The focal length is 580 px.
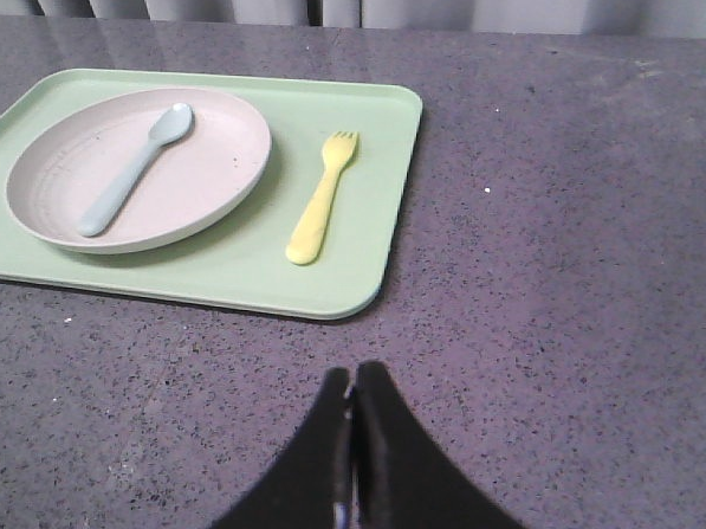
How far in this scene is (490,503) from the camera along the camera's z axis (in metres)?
0.071

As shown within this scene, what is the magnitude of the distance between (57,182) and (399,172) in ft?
0.877

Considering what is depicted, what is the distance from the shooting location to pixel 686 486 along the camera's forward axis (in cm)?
28.2

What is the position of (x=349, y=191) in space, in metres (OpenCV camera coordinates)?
(-0.003, -0.056, 0.443)

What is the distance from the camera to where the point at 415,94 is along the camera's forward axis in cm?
50.8

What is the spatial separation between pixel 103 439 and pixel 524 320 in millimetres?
247

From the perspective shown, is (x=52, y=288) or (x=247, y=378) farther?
(x=52, y=288)

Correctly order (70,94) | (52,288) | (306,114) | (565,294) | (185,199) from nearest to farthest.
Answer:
(565,294)
(52,288)
(185,199)
(306,114)
(70,94)

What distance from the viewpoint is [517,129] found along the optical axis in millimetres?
487

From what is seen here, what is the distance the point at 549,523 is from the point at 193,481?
0.568ft

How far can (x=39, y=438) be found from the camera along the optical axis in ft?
1.050

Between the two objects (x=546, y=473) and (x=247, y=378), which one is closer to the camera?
(x=546, y=473)

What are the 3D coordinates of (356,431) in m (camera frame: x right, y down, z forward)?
(0.001, 0.026, 0.090)

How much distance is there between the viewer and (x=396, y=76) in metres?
0.560

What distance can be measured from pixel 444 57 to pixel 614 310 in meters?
0.332

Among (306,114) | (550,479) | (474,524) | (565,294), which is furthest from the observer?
(306,114)

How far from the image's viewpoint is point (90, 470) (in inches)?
12.03

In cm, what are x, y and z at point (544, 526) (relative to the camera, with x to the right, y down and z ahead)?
(8.8, 12.0, 27.4)

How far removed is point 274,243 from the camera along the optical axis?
1.344 feet

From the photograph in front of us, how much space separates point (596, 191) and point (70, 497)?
386 millimetres

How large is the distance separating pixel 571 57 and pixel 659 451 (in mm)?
401

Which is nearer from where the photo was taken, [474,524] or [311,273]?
[474,524]

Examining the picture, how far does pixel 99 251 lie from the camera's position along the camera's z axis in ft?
1.266
